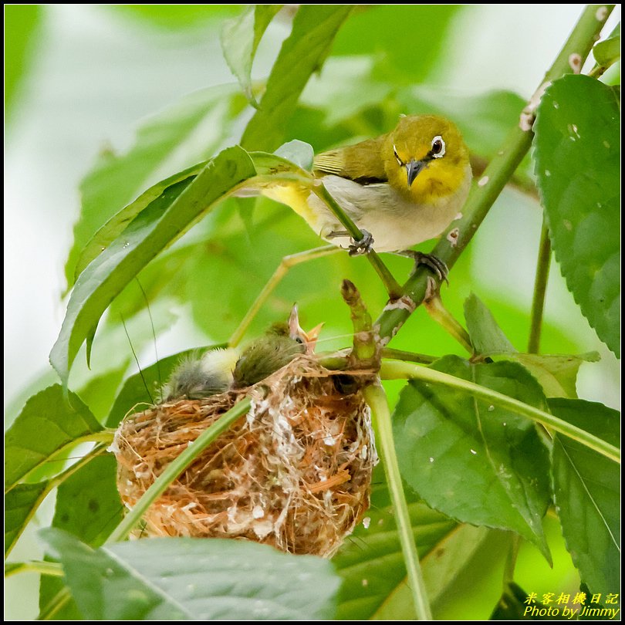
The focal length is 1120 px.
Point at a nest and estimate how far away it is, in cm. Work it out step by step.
Position in the image: (259, 463)
Endpoints: (118, 477), (375, 451)
Size in the image = sqrt((375 - 118)**2 + (477 - 451)**2) = 258 px
Physical size ~ 5.4 cm
Distance = focal length * physical size / size in the image = 1120 * 5.4 / 258 = 23.4 cm
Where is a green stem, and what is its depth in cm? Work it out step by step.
Position in the image: (496, 169)
Endpoints: (387, 338), (607, 5)
Size in the image = sqrt((607 - 387)**2 + (338 - 5)**2) = 399 px
Physical size ~ 8.3 cm
Distance = focal length * physical size / size in the image = 1120 * 8.3 / 399 = 23.3 cm
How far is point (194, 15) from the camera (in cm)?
33.7
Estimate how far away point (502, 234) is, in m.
0.333
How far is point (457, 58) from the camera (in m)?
0.341
